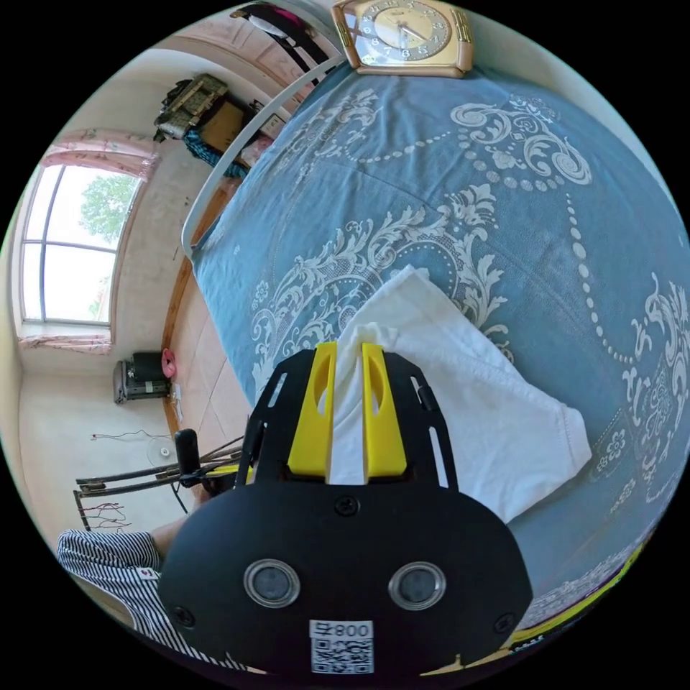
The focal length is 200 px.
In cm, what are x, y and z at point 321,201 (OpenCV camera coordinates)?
(-4.9, -28.1, 32.0)

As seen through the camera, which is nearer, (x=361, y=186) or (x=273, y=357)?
(x=361, y=186)

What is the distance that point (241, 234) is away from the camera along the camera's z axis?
0.46 m

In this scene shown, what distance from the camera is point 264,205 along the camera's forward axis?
1.349 ft

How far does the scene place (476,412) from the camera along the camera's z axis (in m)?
0.19

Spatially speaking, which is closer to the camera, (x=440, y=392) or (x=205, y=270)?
(x=440, y=392)

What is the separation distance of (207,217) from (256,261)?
2884 millimetres

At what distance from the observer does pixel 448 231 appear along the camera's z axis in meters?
0.21

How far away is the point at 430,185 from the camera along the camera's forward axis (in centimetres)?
22.0

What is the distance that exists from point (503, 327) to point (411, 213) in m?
0.20

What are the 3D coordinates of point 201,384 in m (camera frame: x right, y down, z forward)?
(-1.854, 0.436, 2.152)

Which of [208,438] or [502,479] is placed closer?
[502,479]

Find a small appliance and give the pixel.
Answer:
(144,374)

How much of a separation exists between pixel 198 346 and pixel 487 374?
2.88 m

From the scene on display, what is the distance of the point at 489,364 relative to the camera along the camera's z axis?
0.18m

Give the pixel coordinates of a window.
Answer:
(71, 244)

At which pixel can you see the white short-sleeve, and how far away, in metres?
[475, 410], 0.189 metres

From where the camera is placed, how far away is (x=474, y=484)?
0.18 meters

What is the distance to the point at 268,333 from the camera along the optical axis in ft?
1.25

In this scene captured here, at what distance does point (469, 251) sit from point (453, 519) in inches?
10.40
